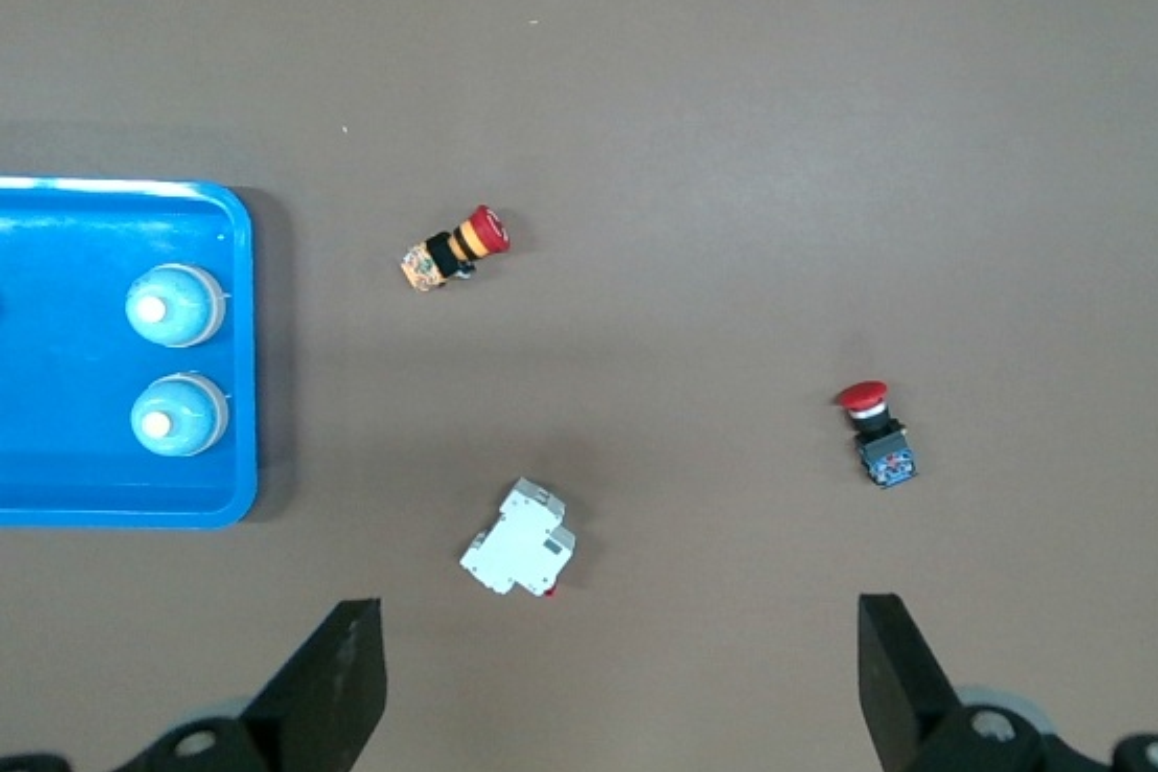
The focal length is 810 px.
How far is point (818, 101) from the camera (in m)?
0.627
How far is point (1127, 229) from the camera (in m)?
0.642
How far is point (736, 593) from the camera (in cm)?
66.2
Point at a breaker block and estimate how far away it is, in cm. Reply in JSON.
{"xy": [519, 540], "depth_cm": 61.6}
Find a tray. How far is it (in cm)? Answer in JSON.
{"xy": [42, 212], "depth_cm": 61.7}
